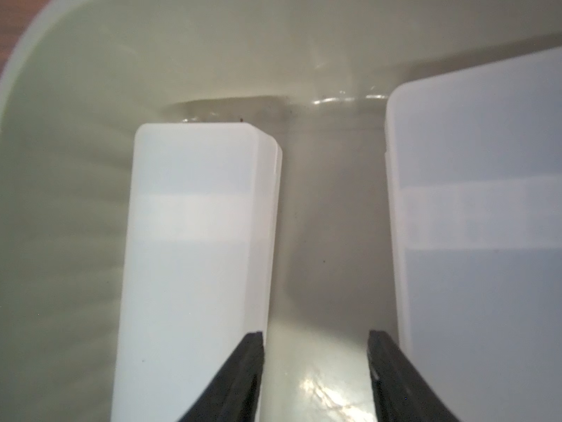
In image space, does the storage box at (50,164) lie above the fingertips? Yes
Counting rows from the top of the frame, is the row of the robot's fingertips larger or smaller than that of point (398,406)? Smaller
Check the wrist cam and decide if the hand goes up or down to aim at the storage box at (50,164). Up
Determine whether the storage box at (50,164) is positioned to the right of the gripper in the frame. No
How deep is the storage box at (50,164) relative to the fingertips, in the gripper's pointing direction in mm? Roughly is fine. 40 millimeters
